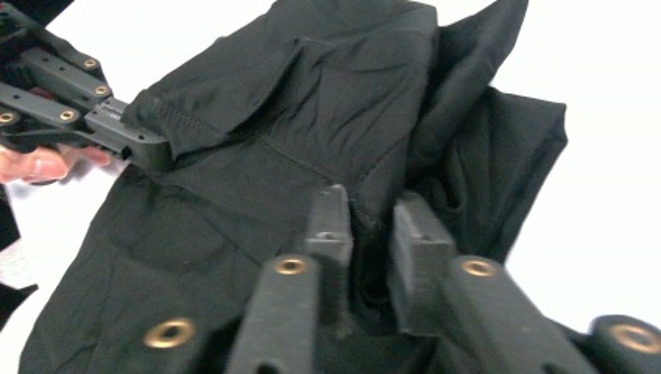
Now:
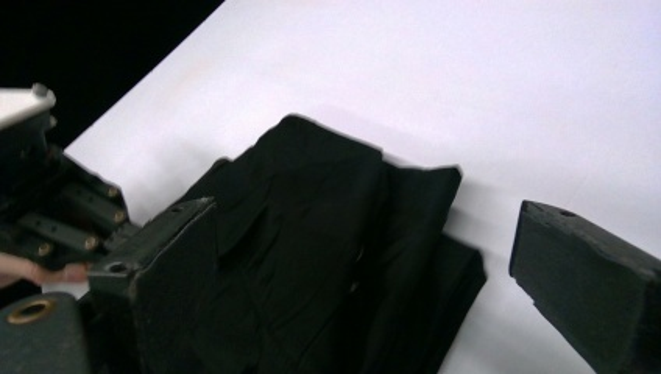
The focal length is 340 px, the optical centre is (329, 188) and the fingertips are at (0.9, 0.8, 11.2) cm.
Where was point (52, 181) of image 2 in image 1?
[7, 41]
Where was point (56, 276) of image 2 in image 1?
[27, 165]
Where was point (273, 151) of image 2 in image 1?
[295, 14]
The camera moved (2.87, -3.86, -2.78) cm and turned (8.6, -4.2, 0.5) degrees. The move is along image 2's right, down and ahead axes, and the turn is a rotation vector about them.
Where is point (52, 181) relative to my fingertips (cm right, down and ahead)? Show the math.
Same point in image 1: (7, 41)
Lens distortion: small
With the camera's turn undone = (7, 41) rotated by (-8.6, 4.2, -0.5) degrees = (64, 108)
Parallax in y = 108 − 181 = -73 px
Pixels from centre = 108 − 188 = -80 px
Depth = (focal length × move down − pixels from centre × move ahead) ÷ parallax = (340 × (-3.86) − (-80) × (-2.78)) ÷ (-73) = (-1312.4 − 222.4) ÷ (-73) = -1534.8 ÷ (-73) = 21.0 cm
Right of the camera ≈ -17.3 cm
Down from the camera ≈ -0.4 cm
From the fingertips = (right, down, depth) − fingertips = (-17.3, -0.4, 21.0) − (0.9, 0.8, 11.2) = (-18.2, -1.2, 9.8) cm
Would closing now pinch that exact spot? no
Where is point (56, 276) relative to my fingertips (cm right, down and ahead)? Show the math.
Same point in image 1: (27, 165)
Lens distortion: small
With the camera's turn undone = (27, 165) rotated by (-8.6, 4.2, -0.5) degrees = (69, 218)
Parallax in y = 218 − 276 = -58 px
Pixels from centre = 218 − 188 = 30 px
Depth = (focal length × move down − pixels from centre × move ahead) ÷ parallax = (340 × (-3.86) − 30 × (-2.78)) ÷ (-58) = (-1312.4 − (-83.4)) ÷ (-58) = -1229 ÷ (-58) = 21.2 cm
Right of the camera ≈ -17.2 cm
Down from the camera ≈ 5.6 cm
From the fingertips = (right, down, depth) − fingertips = (-17.2, 5.6, 21.2) − (0.9, 0.8, 11.2) = (-18.1, 4.8, 10.0) cm
Would closing now pinch that exact spot? no
